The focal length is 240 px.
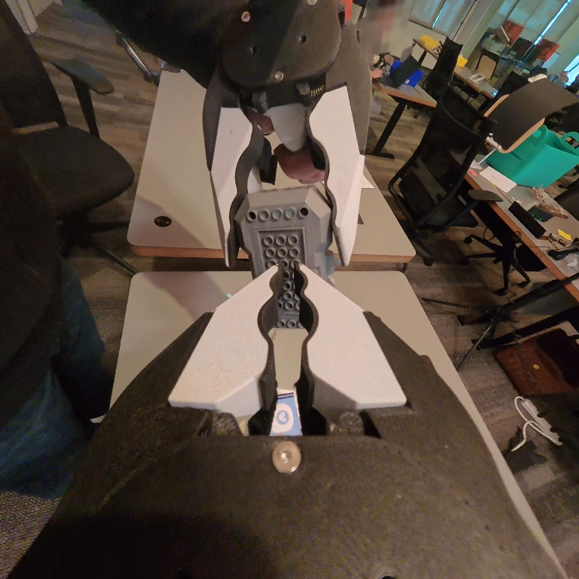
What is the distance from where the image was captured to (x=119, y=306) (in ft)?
4.040

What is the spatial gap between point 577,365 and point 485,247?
1363 millimetres

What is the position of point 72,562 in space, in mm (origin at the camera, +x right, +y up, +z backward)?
(-33, -42, -37)

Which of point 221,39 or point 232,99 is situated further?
point 221,39

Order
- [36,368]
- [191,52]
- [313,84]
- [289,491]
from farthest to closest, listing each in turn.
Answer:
1. [36,368]
2. [191,52]
3. [313,84]
4. [289,491]

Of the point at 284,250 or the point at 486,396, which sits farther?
the point at 486,396

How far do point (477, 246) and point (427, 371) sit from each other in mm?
3087

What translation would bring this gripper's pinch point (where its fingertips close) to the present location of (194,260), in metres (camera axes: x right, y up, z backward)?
(-0.313, 0.080, -0.643)

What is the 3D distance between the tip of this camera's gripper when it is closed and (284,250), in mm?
13

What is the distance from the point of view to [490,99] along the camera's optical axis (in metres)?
3.814

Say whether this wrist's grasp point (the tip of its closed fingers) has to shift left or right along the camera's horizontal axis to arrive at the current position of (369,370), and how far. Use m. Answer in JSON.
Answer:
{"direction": "right", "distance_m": 0.023}

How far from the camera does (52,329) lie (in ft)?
1.117

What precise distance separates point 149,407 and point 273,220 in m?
0.117

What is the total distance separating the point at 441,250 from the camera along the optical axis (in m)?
2.270

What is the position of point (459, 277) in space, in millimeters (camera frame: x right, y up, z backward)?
(1479, 106, -2110)

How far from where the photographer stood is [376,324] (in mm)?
90

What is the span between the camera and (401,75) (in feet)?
8.280

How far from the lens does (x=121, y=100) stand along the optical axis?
7.404 feet

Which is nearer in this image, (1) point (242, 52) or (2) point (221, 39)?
(1) point (242, 52)

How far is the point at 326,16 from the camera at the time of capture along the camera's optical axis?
0.136 m

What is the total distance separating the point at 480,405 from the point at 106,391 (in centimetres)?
190.6

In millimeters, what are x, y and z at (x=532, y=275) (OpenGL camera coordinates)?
(2412, 136, -2415)

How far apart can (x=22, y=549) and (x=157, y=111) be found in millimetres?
1449

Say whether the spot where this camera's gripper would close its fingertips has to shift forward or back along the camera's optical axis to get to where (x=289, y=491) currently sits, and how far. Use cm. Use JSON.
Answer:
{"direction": "back", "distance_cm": 10.8}

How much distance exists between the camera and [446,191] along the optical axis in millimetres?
1443

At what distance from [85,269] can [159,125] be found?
0.957 m

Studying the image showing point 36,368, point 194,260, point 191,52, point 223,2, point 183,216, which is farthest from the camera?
point 194,260
